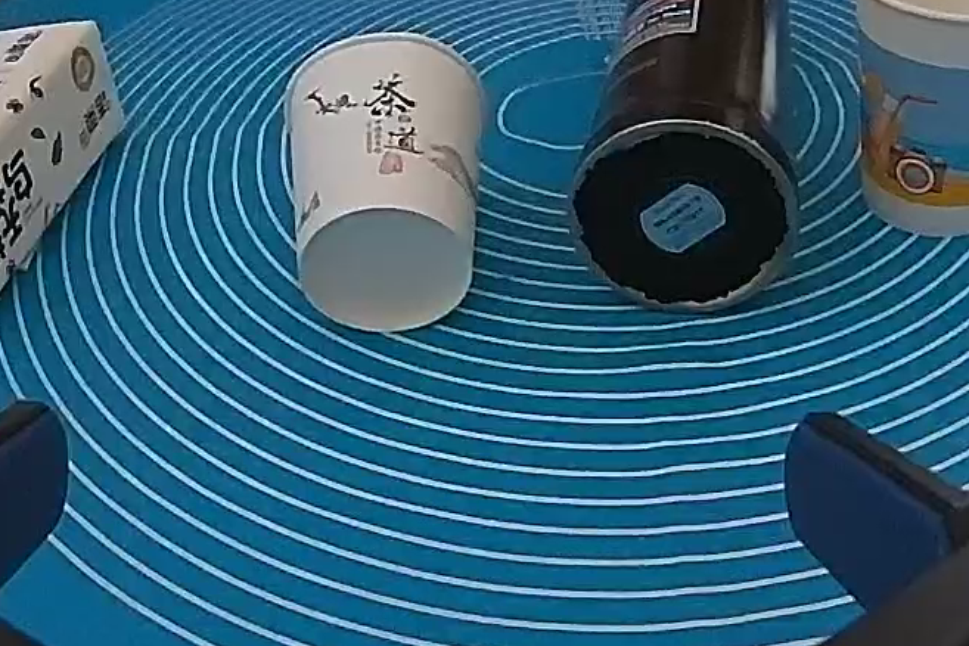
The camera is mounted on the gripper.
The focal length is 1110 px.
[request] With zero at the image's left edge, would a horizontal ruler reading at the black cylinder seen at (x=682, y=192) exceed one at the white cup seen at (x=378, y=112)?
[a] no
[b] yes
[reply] [b]
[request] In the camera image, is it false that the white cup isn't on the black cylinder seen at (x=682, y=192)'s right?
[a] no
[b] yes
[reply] [a]
